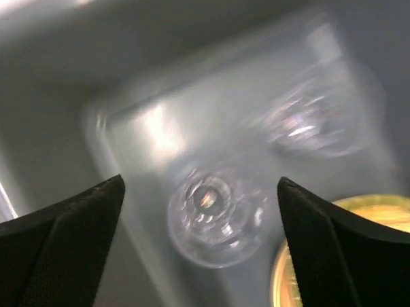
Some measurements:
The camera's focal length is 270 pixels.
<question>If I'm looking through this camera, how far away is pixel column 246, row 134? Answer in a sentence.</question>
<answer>Along the camera's viewing axis, pixel column 246, row 134 is 30.9 centimeters out.</answer>
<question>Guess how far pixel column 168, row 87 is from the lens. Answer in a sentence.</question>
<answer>Pixel column 168, row 87 appears at a camera distance of 30.3 centimeters.</answer>
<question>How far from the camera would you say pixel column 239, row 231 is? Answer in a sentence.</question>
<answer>From the look of it, pixel column 239, row 231 is 30.5 centimeters from the camera.</answer>
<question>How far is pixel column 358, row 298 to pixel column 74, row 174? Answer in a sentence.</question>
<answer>The estimated distance from pixel column 74, row 174 to pixel column 358, row 298 is 22.3 centimeters.</answer>
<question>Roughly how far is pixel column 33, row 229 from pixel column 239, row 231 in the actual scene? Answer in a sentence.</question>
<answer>Taking depth into account, pixel column 33, row 229 and pixel column 239, row 231 are 25.3 centimeters apart.</answer>
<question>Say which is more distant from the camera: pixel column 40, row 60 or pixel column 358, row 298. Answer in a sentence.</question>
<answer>Of pixel column 40, row 60 and pixel column 358, row 298, the more distant from the viewpoint is pixel column 40, row 60.</answer>
